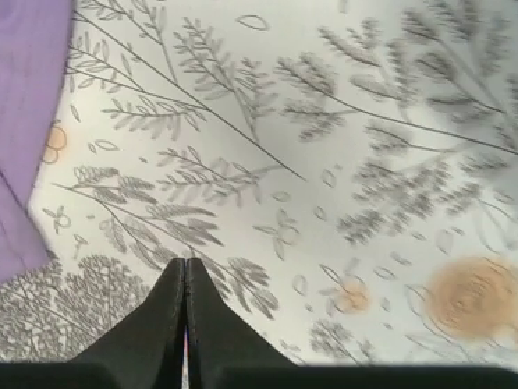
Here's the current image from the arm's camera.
Input: If the floral table covering at (320, 98) were removed, would the number of items to the left of the gripper, from the camera's view, go down?
Output: no
Input: If this image were spun half a turn, would the gripper appear right of the floral table covering at (320, 98)?
Output: yes
